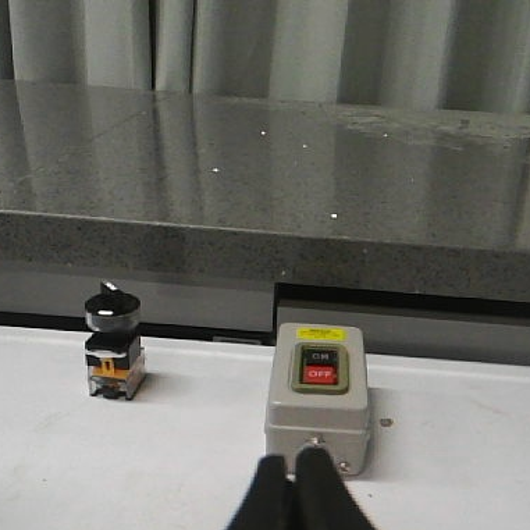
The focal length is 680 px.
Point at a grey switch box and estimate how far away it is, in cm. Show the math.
Location: (317, 397)
Edge pixels: (269, 395), (367, 402)
Apparent size = √((367 − 269)² + (402 − 395)²) = 98 px
Real size ≈ 5.5 cm
Distance from the camera = focal length × real size / apparent size = 680 × 5.5 / 98 = 38.2 cm
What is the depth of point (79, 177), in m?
0.591
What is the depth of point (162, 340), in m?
0.535
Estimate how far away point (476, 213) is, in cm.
55.5
